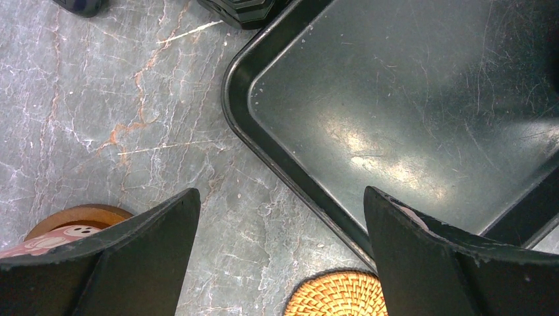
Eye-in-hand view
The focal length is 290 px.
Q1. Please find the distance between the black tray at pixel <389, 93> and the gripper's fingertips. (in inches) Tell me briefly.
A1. Distance is 4.9 inches.

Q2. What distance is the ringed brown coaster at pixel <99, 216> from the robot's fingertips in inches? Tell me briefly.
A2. Looks like 5.8 inches.

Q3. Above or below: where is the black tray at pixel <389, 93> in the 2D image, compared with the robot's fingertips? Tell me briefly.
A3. The black tray at pixel <389, 93> appears above the robot's fingertips in the 2D image.

